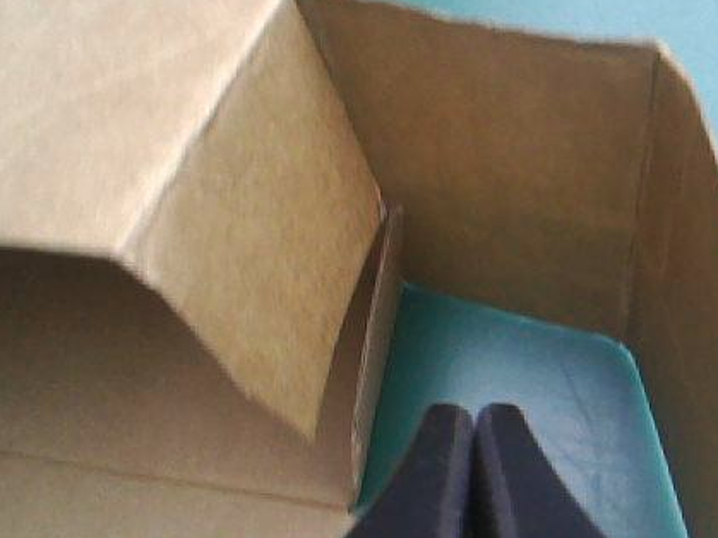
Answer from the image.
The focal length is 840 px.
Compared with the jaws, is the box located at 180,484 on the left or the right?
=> Relative to the gripper, the box located at 180,484 is on the left.
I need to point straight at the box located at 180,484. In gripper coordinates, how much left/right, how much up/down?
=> The sideways and vertical offset from the gripper's axis to the box located at 180,484 is 121 mm left and 149 mm down.
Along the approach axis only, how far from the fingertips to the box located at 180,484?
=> Ignoring sideways offset, the box located at 180,484 is ahead of the fingertips along the gripper's axis by 197 mm.
